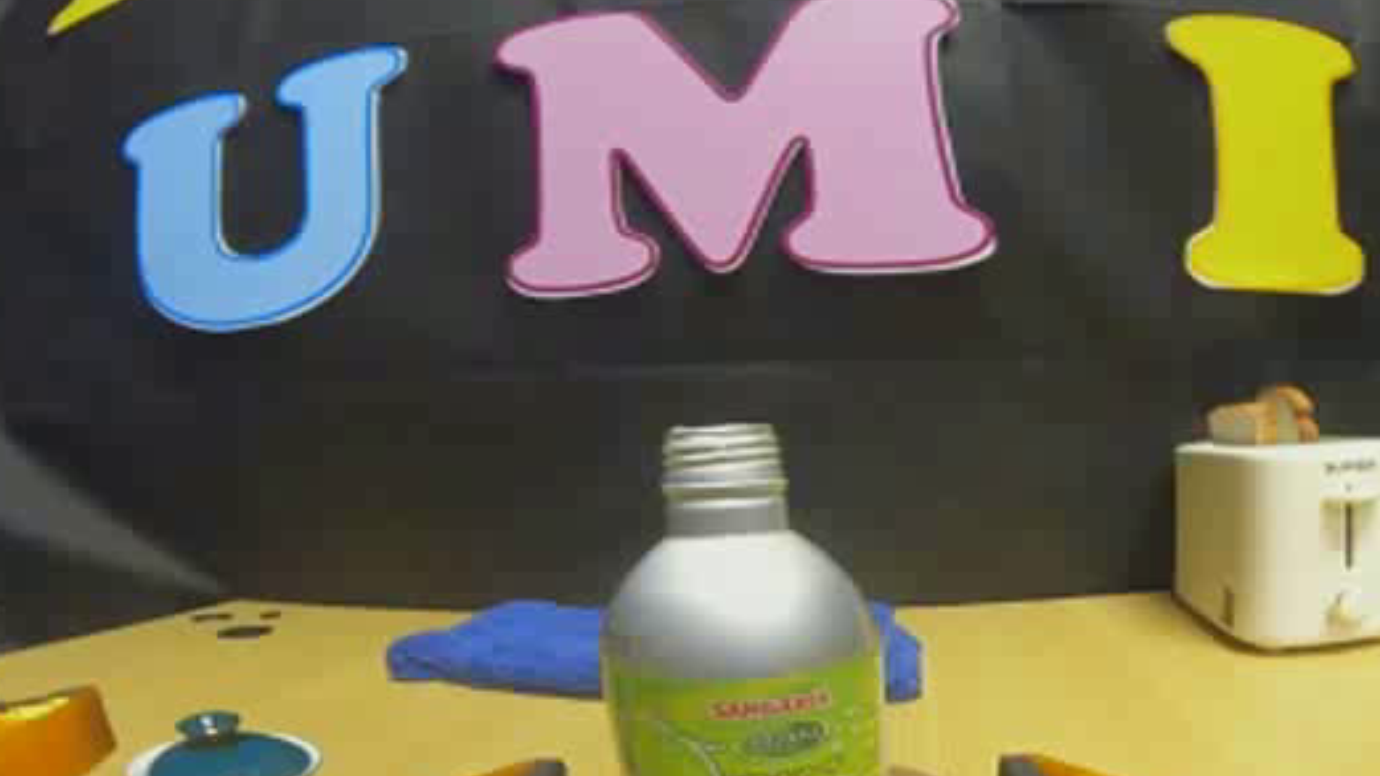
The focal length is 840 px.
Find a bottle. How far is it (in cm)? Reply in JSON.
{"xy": [737, 626], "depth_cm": 18.3}
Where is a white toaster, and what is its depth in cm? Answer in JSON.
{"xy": [1291, 573], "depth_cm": 50.2}
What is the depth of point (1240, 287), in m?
0.620
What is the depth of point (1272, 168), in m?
0.591
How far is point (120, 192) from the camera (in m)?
0.577
